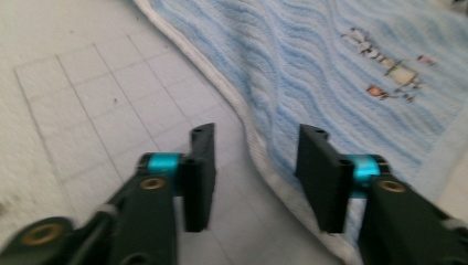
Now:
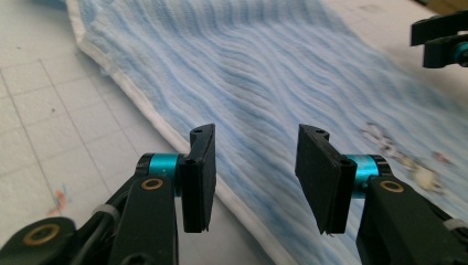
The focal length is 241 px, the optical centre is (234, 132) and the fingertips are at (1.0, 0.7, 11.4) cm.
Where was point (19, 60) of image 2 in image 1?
[73, 45]
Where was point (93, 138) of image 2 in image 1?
[160, 132]
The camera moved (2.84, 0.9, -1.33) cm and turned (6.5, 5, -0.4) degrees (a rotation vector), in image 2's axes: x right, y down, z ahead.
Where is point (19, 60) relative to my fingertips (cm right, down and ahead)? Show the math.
Same point in image 1: (73, 45)
Lens distortion: small
Without the rotation = (73, 45) rotated by (-6.5, -5, 0.4) degrees = (48, 69)
Disparity in x = 48 - 19 = 29 px
Pixels from centre = 48 - 234 = -186 px
Depth = (focal length * move right - pixels from centre * move ahead) / disparity = (241 * 2.84 - (-186) * (-1.33)) / 29 = (684.44 - 247.38) / 29 = 437.06 / 29 = 15.1 cm
Right of the camera ≈ -13.6 cm
Down from the camera ≈ -4.6 cm
From the fingertips = (right, down, depth) - fingertips = (-13.6, -4.6, 15.1) - (1.0, 0.7, 11.4) = (-14.6, -5.3, 3.7) cm
Between the fingers? no
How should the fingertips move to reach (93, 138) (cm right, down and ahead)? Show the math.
Same point in image 1: (160, 132)
Lens distortion: small
Without the rotation = (160, 132) rotated by (-6.5, -5, 0.4) degrees = (136, 159)
Disparity in x = 136 - 93 = 43 px
Pixels from centre = 136 - 234 = -98 px
Depth = (focal length * move right - pixels from centre * move ahead) / disparity = (241 * 2.84 - (-98) * (-1.33)) / 43 = (684.44 - 130.34) / 43 = 554.1 / 43 = 12.9 cm
Right of the camera = (x - centre x) * depth / focal length = (93 - 234) * 12.9 / 241 = -7.5 cm
Down from the camera = (y - centre y) * depth / focal length = (138 - 132) * 12.9 / 241 = 0.3 cm
From the fingertips = (right, down, depth) - fingertips = (-7.5, 0.3, 12.9) - (1.0, 0.7, 11.4) = (-8.5, -0.4, 1.5) cm
Between the fingers? no
